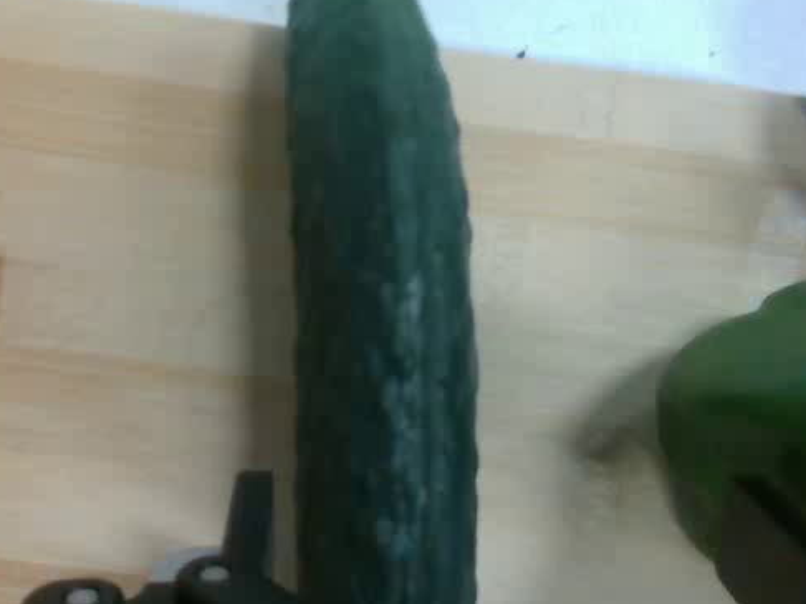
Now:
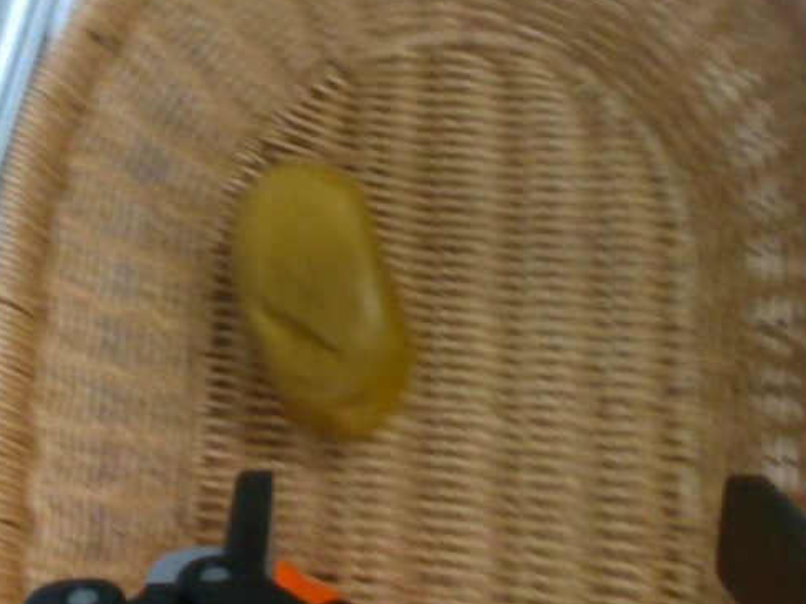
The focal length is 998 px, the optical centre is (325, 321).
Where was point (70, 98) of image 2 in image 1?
out of view
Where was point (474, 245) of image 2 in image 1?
out of view
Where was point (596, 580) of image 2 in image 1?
out of view
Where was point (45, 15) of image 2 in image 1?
out of view
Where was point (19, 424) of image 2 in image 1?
out of view
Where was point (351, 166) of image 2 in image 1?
out of view
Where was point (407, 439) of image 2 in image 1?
out of view
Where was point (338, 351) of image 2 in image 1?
out of view
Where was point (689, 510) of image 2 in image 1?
out of view
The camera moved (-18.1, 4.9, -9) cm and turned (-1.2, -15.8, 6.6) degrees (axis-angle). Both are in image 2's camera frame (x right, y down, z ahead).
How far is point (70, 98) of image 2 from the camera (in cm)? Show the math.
Same point in image 1: out of view, so can't triangulate
Estimated depth ≈ 33.5 cm
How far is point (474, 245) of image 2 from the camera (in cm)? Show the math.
Same point in image 1: out of view, so can't triangulate
Estimated depth ≈ 35.3 cm
